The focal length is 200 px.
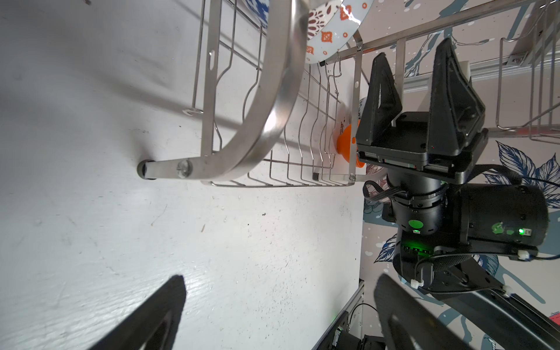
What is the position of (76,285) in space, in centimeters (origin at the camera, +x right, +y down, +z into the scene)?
(-14.1, 7.5, 13.8)

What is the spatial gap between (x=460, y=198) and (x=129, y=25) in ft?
1.152

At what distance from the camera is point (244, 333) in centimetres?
27.0

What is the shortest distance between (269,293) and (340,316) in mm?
394

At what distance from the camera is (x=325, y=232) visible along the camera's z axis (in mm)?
470

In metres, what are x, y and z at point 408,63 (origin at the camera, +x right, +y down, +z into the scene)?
(0.438, -0.338, 0.666)

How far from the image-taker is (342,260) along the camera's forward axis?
22.76 inches

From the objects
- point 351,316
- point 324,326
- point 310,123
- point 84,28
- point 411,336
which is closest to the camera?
point 411,336

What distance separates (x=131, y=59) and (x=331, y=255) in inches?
20.48

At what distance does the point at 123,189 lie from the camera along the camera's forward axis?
0.156 metres

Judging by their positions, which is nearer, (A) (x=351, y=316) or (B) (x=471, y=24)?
(B) (x=471, y=24)

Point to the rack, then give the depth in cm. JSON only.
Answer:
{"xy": [284, 97], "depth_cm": 7.5}

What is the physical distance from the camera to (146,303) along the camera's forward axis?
0.074 meters

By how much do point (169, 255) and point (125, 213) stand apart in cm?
5.5

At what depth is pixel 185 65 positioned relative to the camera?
0.191 metres

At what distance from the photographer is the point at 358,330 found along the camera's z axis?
2.401ft

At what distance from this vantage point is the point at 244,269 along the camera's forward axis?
0.873 ft

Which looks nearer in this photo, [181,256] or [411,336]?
[411,336]
